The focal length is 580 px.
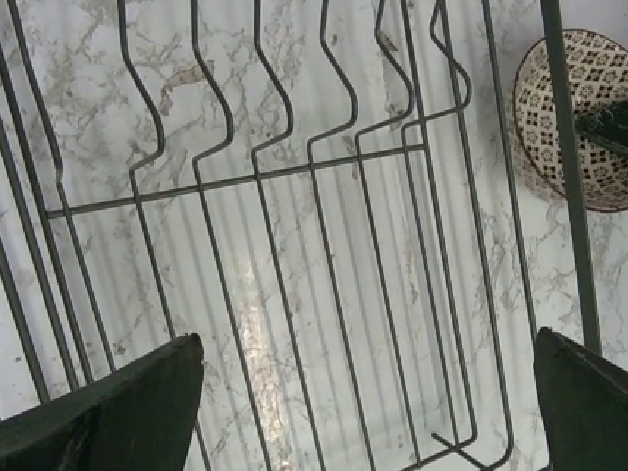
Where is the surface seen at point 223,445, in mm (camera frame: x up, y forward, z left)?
(-118, 321, 50)

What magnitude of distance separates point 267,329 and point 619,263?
0.295m

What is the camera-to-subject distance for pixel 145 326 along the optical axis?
0.306m

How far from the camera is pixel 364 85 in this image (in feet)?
1.153

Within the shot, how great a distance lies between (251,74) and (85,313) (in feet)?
0.501

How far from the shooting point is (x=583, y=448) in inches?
4.18

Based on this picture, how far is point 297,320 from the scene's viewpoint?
1.106ft

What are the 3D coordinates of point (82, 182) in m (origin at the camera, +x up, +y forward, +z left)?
(0.025, 0.295, 0.112)

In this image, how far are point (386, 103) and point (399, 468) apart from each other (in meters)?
0.235

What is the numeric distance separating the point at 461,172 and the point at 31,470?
0.339m

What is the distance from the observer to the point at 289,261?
33.5 cm

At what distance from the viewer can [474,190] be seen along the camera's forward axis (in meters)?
0.382

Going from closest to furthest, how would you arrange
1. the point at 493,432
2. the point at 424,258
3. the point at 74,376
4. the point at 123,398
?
the point at 123,398, the point at 74,376, the point at 424,258, the point at 493,432

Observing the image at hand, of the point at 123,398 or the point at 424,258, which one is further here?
the point at 424,258

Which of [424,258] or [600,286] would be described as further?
[600,286]

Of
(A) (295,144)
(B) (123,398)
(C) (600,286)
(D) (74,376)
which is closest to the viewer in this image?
(B) (123,398)

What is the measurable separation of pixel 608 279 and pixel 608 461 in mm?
386

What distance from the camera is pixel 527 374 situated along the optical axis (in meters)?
0.405

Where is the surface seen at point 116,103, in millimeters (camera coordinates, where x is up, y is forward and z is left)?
(65, 300, 97)

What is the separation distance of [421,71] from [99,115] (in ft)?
0.630

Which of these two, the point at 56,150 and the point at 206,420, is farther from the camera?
the point at 206,420

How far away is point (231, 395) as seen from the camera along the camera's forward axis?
323 millimetres

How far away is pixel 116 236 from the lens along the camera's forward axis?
0.301m
